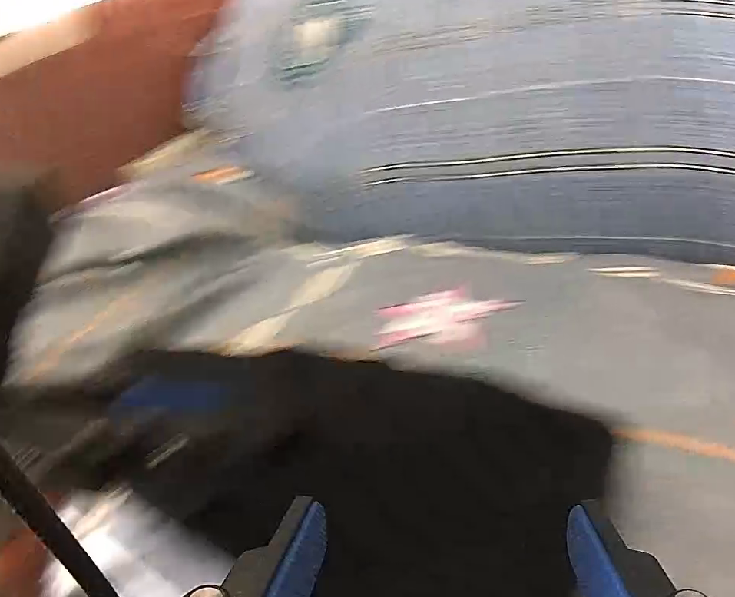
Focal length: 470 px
**depth of pixel (435, 223)
(in cm)**
~52.6 centimeters

**Tell me the distance from the camera to pixel (677, 389). (in cm)**
~20.4 centimeters

**Is pixel (493, 52) more distant from the camera than 80 centimeters?**
no

**How far does pixel (157, 542) lie from the point of view of this shot? (in cm)**
~22.8 centimeters

**What's the depth to pixel (106, 67)? (in cm)**
~67.4 centimeters

